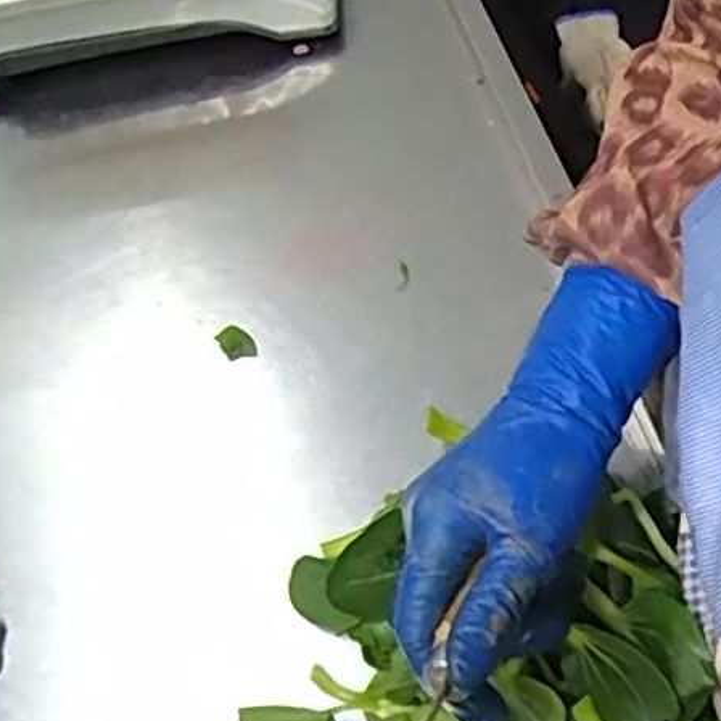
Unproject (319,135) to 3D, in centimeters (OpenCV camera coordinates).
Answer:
(-2.6, -15.0, 61.8)

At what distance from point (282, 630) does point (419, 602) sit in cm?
13.9

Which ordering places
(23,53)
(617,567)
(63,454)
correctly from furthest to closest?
1. (23,53)
2. (63,454)
3. (617,567)

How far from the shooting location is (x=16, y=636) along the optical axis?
468mm

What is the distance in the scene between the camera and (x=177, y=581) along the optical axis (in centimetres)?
46.2

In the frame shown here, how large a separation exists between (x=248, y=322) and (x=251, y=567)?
141 millimetres

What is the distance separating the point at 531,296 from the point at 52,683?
307 millimetres

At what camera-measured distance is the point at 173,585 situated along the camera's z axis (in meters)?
0.462

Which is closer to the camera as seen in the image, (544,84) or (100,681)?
(100,681)

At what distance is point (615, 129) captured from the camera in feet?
1.176

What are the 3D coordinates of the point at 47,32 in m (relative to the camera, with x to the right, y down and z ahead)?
(-0.197, -0.208, 0.603)

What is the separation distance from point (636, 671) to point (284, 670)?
0.164 meters

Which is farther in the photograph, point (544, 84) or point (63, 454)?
point (544, 84)

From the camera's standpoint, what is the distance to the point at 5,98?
0.655 meters

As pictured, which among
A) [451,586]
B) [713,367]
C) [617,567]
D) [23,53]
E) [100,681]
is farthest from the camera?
[23,53]

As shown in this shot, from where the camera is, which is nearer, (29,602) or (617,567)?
(617,567)

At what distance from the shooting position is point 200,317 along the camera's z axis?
53.5cm

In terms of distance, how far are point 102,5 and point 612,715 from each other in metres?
0.491

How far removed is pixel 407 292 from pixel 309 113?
0.186 m

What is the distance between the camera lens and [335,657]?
1.417ft

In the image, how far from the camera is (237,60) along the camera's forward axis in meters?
0.640

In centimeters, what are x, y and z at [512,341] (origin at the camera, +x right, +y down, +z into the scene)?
(8.4, -1.0, 50.6)

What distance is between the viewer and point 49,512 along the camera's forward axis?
0.501 m
